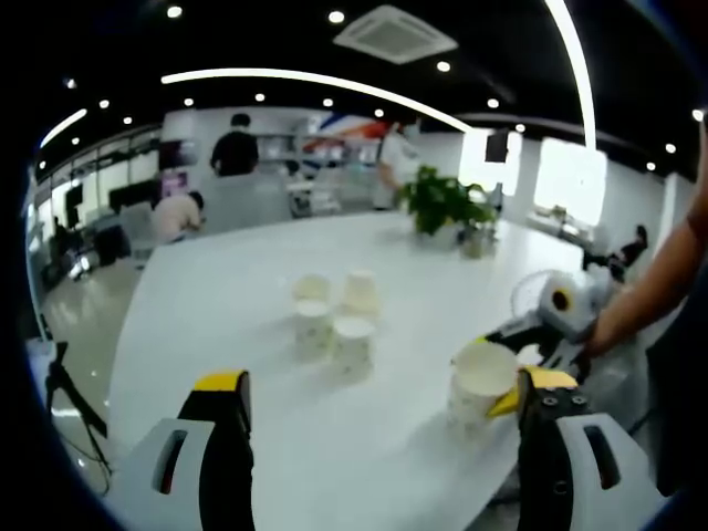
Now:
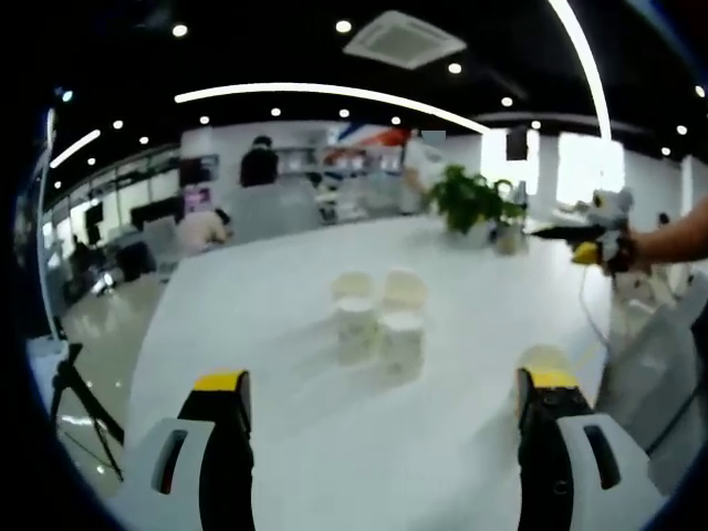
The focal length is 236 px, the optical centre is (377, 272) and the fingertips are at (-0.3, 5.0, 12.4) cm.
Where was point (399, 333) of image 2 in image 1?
[348, 339]
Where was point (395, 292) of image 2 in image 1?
[351, 297]
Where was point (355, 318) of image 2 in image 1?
[309, 322]
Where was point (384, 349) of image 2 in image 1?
[336, 351]
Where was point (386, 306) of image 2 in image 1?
[342, 311]
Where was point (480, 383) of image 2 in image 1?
[425, 388]
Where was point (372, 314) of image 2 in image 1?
[324, 320]
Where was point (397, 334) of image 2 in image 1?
[346, 340]
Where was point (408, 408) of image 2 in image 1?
[356, 408]
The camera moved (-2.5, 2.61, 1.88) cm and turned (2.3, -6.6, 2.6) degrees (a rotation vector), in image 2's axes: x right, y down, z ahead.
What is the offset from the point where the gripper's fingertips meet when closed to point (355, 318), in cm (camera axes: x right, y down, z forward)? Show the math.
In image 1: (309, 322)
Lens distortion: too large to triangulate
Depth by eye ≈ 30.5 cm
Right of the camera = (x - centre x) × depth / focal length = (355 - 377) × 30.5 / 236 = -2.8 cm
Down from the camera = (y - centre y) × depth / focal length = (318 - 272) × 30.5 / 236 = 5.9 cm
From the fingertips = (right, down, depth) - fingertips = (-2.8, 5.9, 30.5) - (-0.3, 5.0, 12.4) = (-2.5, 0.9, 18.1) cm
Between the fingers? no
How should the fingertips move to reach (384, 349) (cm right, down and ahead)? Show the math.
In image 1: (336, 351)
Lens distortion: too large to triangulate
Depth by eye ≈ 28.6 cm
Right of the camera ≈ 0.9 cm
Down from the camera ≈ 9.6 cm
From the fingertips = (right, down, depth) - fingertips = (0.9, 9.6, 28.6) - (-0.3, 5.0, 12.4) = (1.2, 4.6, 16.2) cm
Between the fingers? no
